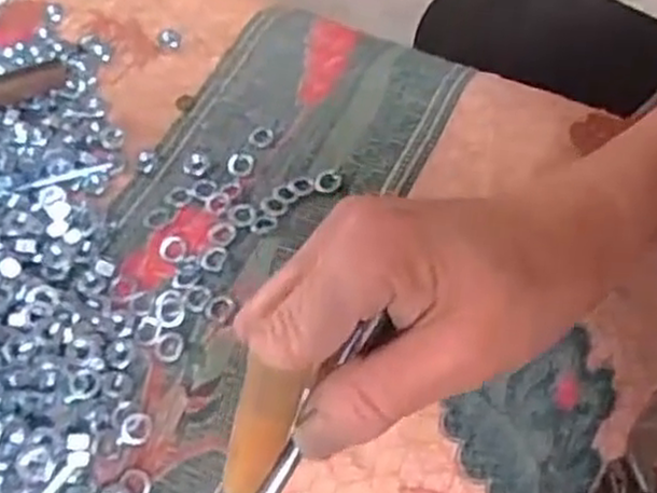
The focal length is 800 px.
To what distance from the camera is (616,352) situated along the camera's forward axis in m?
0.377

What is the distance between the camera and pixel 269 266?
39.3 cm

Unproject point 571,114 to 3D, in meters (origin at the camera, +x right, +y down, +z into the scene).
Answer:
(0.134, -0.072, 0.426)

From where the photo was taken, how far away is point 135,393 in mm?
373

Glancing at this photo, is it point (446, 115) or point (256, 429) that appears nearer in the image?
point (256, 429)

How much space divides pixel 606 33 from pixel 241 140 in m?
0.272

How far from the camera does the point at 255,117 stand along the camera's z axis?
44.1 cm

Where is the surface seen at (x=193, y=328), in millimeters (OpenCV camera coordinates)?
(-61, 36, 383)

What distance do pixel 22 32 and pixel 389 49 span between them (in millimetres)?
226

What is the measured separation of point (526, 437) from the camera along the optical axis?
346 mm

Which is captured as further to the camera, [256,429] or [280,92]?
[280,92]

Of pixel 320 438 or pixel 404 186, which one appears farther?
pixel 404 186

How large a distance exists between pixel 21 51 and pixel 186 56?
9.2cm

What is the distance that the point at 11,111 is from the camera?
0.432 metres

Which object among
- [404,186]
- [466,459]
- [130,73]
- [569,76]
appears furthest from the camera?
[569,76]

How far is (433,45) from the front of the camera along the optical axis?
0.592 meters

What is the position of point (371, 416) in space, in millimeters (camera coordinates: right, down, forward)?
(13, 48, 238)

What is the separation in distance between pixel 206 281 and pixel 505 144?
0.167 metres

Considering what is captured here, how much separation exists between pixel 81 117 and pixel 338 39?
0.152 metres

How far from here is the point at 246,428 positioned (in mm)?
243

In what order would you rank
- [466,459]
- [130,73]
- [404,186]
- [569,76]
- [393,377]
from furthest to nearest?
[569,76] > [130,73] > [404,186] > [466,459] > [393,377]

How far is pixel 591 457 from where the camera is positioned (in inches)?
14.82

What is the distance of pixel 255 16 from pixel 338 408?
303 mm
